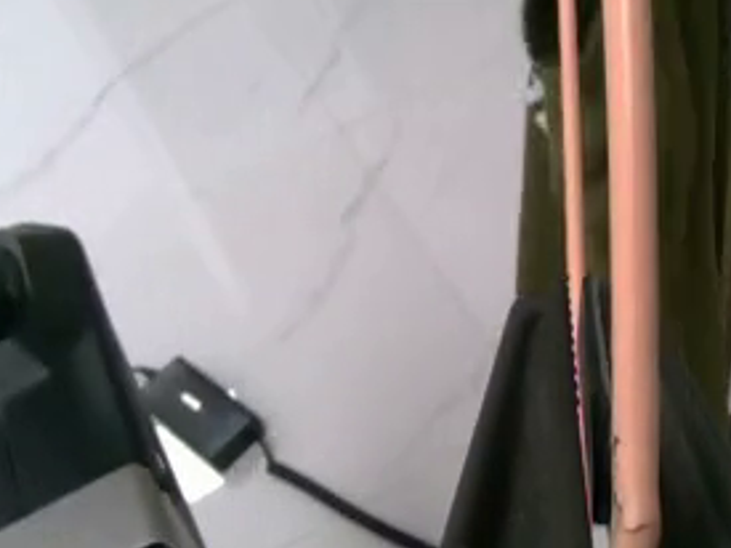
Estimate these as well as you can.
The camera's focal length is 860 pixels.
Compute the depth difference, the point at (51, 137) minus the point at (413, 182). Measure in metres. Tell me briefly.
Relative to the point at (413, 182), the point at (51, 137) is further back by 0.34m.
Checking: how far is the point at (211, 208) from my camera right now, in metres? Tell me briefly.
The distance between the lens and the point at (211, 208) is 1.80m.
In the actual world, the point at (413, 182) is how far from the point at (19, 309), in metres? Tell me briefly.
A straight line from the point at (413, 182) to the point at (19, 309) would be 1.23m long.
